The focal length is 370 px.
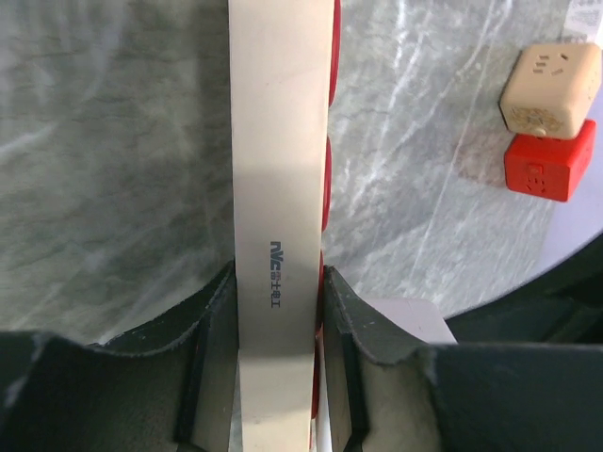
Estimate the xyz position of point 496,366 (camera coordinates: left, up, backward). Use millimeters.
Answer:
(-17, -12, -32)

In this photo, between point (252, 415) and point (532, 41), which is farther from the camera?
point (532, 41)

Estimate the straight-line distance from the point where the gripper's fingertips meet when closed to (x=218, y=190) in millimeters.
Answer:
45

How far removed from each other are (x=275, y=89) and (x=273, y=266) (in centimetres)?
5.7

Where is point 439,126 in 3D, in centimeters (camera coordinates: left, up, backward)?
(-10.1, 7.4, -26.6)

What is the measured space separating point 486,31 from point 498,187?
0.177 meters

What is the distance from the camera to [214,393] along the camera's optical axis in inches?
3.60

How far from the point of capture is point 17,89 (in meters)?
0.102

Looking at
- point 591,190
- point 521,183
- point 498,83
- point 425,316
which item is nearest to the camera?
point 425,316

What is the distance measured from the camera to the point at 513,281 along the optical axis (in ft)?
1.884

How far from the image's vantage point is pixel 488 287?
1.593ft

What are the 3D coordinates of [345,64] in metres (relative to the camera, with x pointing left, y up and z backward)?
(-0.023, 0.082, -0.183)

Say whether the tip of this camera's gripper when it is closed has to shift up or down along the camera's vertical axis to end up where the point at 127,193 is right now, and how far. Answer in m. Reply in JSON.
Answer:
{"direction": "up", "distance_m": 0.030}

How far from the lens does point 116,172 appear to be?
12.6cm

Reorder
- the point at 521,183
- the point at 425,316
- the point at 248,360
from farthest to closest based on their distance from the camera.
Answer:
the point at 521,183, the point at 425,316, the point at 248,360

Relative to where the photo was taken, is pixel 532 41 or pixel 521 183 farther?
pixel 521 183

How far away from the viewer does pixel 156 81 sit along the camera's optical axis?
0.414 feet

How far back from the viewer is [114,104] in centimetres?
11.9

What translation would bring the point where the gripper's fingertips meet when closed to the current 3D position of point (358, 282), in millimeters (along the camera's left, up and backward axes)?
(-47, -20, -108)

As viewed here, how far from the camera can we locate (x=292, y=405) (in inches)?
5.86

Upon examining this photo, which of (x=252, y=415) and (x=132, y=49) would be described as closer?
(x=132, y=49)

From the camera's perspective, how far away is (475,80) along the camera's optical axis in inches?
11.05

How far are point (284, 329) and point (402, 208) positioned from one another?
161 mm

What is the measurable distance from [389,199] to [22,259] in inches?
7.99

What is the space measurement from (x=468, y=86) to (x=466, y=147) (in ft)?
0.170

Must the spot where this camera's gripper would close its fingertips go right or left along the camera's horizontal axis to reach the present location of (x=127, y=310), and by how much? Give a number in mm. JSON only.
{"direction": "left", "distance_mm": 63}

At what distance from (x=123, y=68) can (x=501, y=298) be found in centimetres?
19.3
